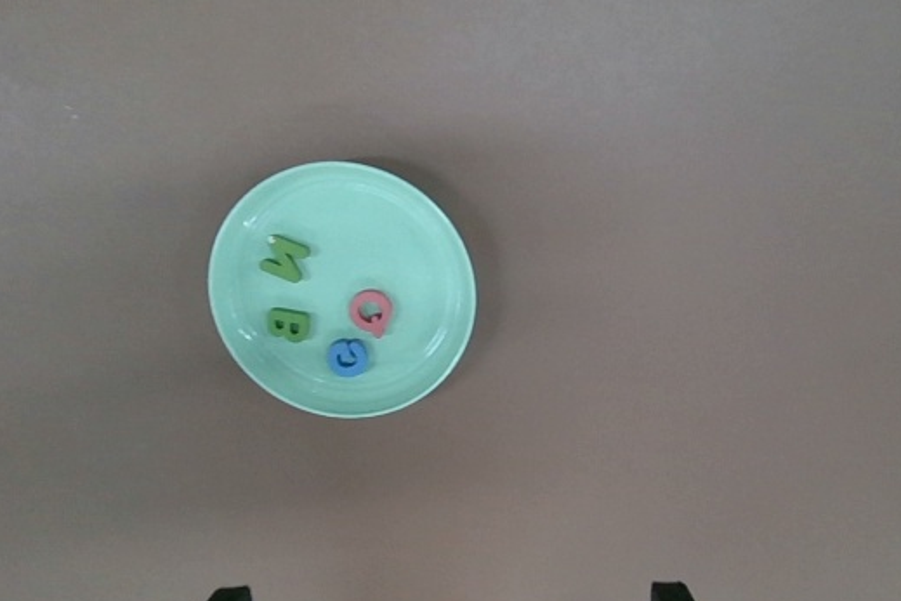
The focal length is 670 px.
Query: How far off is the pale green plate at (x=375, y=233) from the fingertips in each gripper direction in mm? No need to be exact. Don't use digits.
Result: Left: seventy-seven millimetres, then up: one hundred seven millimetres, then forward: three hundred sixty millimetres.
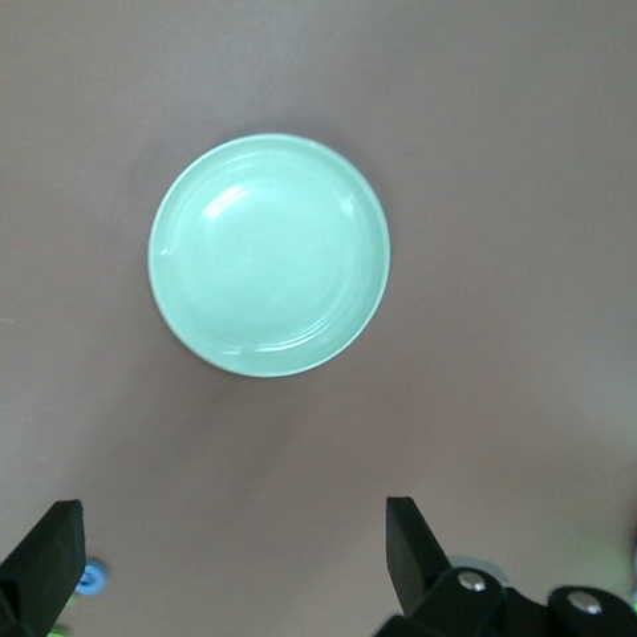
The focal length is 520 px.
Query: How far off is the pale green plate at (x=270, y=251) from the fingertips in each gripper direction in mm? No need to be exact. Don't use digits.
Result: Right: fifteen millimetres, then up: eighty-six millimetres, then forward: two hundred ninety-one millimetres.
